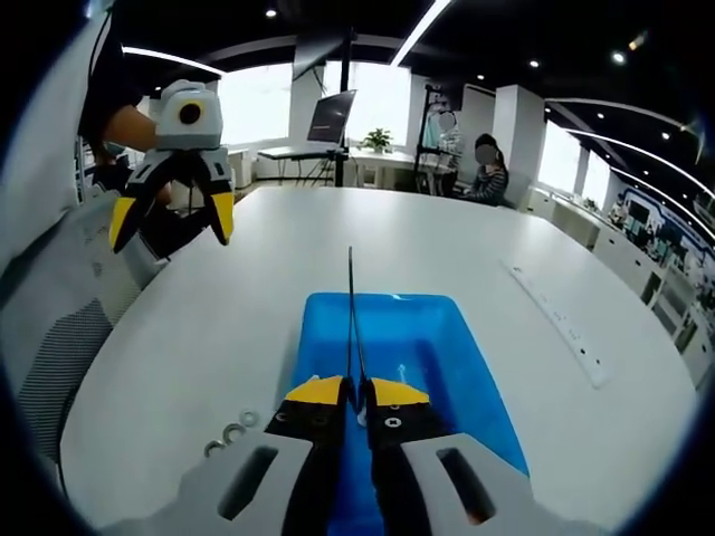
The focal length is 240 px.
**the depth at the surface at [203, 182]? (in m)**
0.173

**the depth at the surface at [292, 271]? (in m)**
0.300

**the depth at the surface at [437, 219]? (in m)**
0.546

